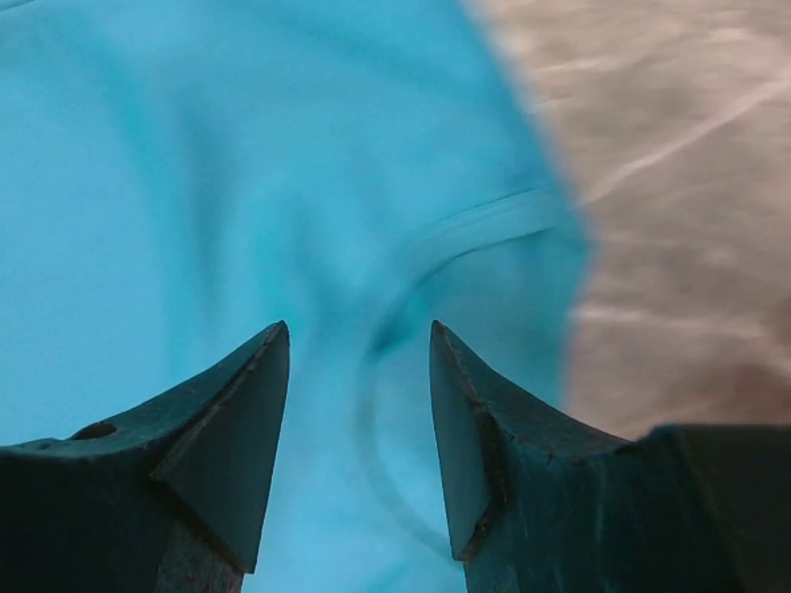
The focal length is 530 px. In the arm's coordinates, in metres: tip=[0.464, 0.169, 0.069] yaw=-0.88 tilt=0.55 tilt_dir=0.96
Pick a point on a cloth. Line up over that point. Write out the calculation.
Cloth: pixel (197, 153)
Going straight down, the gripper lands at: (385, 272)
Offset right in the picture ≈ -0.071 m
Offset up in the picture ≈ 0.043 m
Picture right, in the arm's axes = (cos(yaw), sin(yaw)) = (cos(-0.88), sin(-0.88)) = (0.637, -0.771)
Picture up, in the arm's axes = (-sin(yaw), cos(yaw)) = (0.771, 0.637)
Move = offset right × picture right + offset up × picture up = -0.071 × (0.637, -0.771) + 0.043 × (0.771, 0.637) = (-0.012, 0.082) m
Target = tip + move = (0.464, 0.169) + (-0.012, 0.082) = (0.452, 0.251) m
Distance to move = √((-0.012)² + 0.082²) = 0.083 m
Lined up already (within 0.02 m)? 0.083 ≥ 0.02, so no
